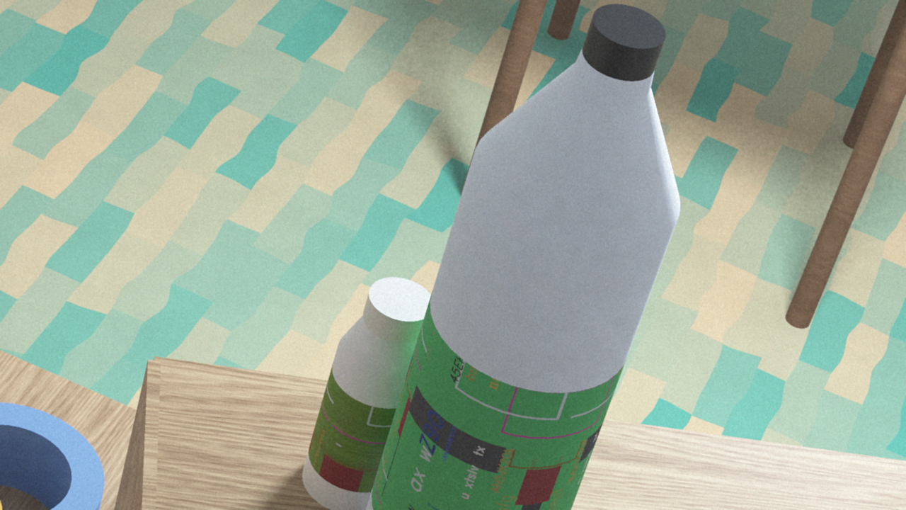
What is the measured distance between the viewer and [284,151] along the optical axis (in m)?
3.00

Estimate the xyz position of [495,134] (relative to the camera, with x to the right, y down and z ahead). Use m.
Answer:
(0.017, -0.049, 1.117)

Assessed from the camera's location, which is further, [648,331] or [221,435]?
[648,331]

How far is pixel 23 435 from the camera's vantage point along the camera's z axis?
1.58m

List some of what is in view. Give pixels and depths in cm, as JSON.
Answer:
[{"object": "bottle", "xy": [364, 395], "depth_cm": 123.6}]

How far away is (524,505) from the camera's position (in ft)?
3.87

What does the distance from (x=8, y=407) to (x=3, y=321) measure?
110.9cm

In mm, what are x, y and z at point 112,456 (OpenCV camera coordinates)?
(-205, 121, 1646)

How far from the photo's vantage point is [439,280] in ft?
3.78

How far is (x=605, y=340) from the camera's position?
3.707 feet

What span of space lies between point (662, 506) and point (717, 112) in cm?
196.8

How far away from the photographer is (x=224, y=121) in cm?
302.2

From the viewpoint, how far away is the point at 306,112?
3.07 meters

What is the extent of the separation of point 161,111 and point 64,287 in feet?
1.10

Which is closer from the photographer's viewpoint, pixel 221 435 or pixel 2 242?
pixel 221 435

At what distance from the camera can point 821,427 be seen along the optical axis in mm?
2855

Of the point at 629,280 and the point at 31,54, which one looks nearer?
the point at 629,280

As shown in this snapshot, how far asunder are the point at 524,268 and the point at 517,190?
32mm
